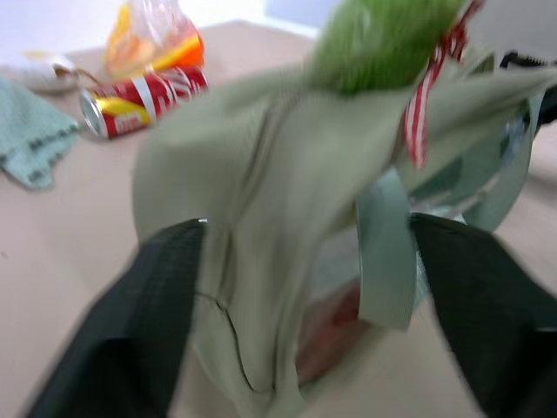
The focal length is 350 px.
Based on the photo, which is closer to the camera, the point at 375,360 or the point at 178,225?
the point at 178,225

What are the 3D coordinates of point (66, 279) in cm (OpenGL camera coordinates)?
(-14.7, -4.9, -23.6)

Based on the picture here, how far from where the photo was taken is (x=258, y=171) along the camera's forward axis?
0.361 ft

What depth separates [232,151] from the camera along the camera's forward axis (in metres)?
0.111

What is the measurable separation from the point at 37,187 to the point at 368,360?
31.5cm

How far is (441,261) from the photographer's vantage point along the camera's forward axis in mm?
85

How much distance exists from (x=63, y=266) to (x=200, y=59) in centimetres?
32.7

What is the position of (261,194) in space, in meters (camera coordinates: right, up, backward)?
(-0.006, 0.005, -0.113)

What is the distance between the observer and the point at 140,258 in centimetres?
7.5

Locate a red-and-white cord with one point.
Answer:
(423,97)

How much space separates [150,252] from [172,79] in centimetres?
37.8

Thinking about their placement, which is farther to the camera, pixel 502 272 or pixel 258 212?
pixel 258 212

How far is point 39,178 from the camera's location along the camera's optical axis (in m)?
0.322

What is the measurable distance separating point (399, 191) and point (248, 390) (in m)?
0.098

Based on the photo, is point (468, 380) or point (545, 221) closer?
point (468, 380)

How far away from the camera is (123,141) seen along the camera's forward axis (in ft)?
1.263

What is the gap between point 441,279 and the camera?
8.4 centimetres

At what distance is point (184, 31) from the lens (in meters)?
0.393
